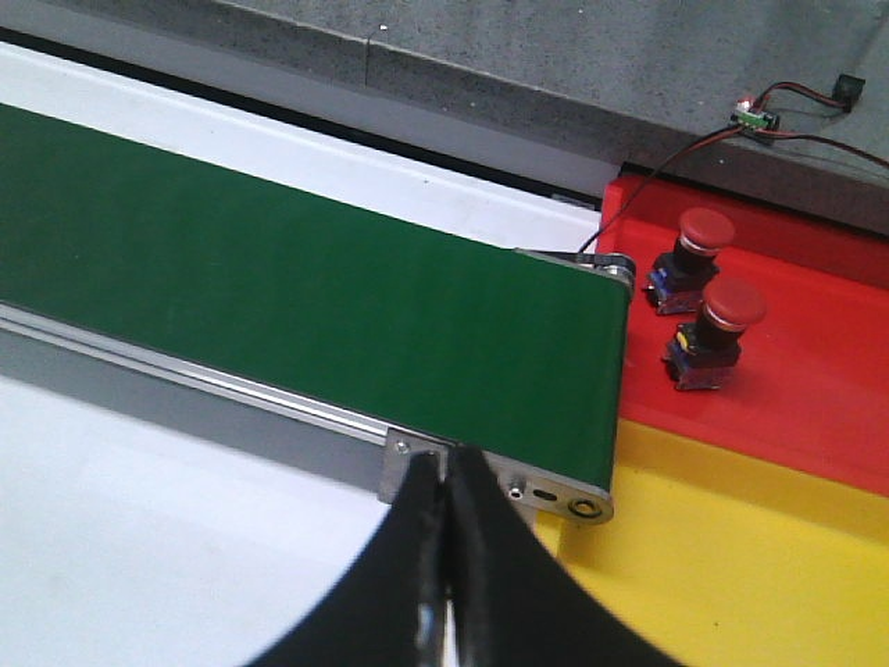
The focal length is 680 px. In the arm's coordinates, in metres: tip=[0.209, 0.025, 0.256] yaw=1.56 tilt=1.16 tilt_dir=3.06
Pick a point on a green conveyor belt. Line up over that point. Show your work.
Green conveyor belt: pixel (356, 309)
Spot straight below the gripper: below the image
Gap right in the image ≈ -0.027 m
Gap up in the image ≈ 0.213 m
Image right, in the arm's axes = (cos(yaw), sin(yaw)) = (cos(1.56), sin(1.56)) = (0.011, 1.000)
Image up, in the arm's axes = (-sin(yaw), cos(yaw)) = (-1.000, 0.011)
Move = gap right · image right + gap up · image up = -0.027 · (0.011, 1.000) + 0.213 · (-1.000, 0.011) = (-0.213, -0.025) m
Target = tip + move = (0.209, 0.025) + (-0.213, -0.025) = (-0.004, 0.000) m
Distance to move = √((-0.213)² + (-0.025)²) = 0.214 m
Lined up before moving (within 0.02 m)? 0.214 ≥ 0.02, so no
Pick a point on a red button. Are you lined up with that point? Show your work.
Red button: pixel (736, 305)
Spot straight below the gripper: below the image
Gap right in the image ≈ 0.198 m
Gap up in the image ≈ 0.238 m
Image right, in the arm's axes = (cos(yaw), sin(yaw)) = (cos(1.56), sin(1.56)) = (0.011, 1.000)
Image up, in the arm's axes = (-sin(yaw), cos(yaw)) = (-1.000, 0.011)
Move = gap right · image right + gap up · image up = 0.198 · (0.011, 1.000) + 0.238 · (-1.000, 0.011) = (-0.236, 0.201) m
Target = tip + move = (0.209, 0.025) + (-0.236, 0.201) = (-0.027, 0.226) m
Distance to move = √((-0.236)² + 0.201²) = 0.310 m
Lined up (within 0.02 m)? 0.310 ≥ 0.02, so no
